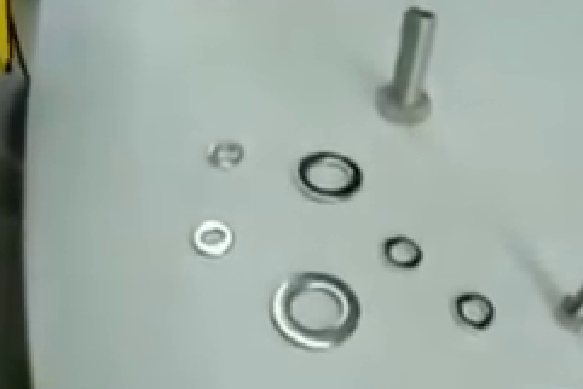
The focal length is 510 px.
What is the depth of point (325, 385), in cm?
18.1
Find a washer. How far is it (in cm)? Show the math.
Pixel: (330, 337)
Edge pixels: (272, 311), (359, 311)
Size in pixels = 359 - 272 = 87 px
Actual size ~ 3.6 cm
Depth = focal length * actual size / size in pixels = 510 * 3.6 / 87 = 21.1 cm
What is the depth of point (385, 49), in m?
0.37
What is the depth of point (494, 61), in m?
0.37
